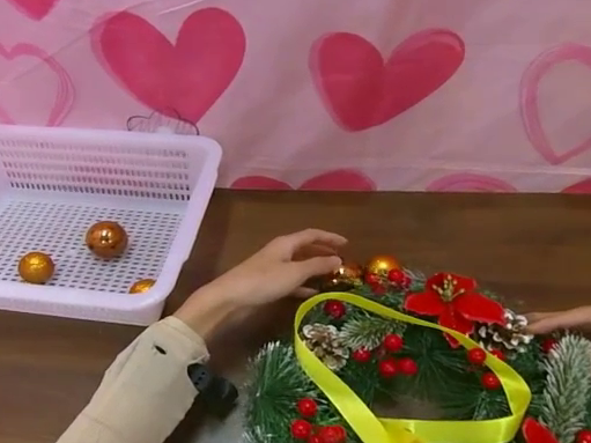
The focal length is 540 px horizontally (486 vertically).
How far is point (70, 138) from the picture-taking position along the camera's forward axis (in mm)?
633

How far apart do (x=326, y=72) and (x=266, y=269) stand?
0.777 ft

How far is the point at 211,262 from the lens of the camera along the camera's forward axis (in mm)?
609

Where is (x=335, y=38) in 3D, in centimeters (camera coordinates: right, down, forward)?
(3.7, -19.6, 52.4)

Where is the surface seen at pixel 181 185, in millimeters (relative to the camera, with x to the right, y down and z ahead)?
(-142, -49, 653)

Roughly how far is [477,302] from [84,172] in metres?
0.48

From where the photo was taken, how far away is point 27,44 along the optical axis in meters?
0.56

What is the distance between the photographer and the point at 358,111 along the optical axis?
0.60 m

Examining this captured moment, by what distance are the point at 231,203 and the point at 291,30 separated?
0.26m

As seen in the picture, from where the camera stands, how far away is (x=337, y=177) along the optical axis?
0.68 meters

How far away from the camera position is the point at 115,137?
2.047 feet

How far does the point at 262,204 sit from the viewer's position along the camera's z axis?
2.257ft

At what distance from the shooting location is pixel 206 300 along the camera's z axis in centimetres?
44.4

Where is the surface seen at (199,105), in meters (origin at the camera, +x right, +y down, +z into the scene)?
(-0.108, -0.143, 0.592)

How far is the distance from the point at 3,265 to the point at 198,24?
1.219 feet

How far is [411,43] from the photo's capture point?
53.6 cm
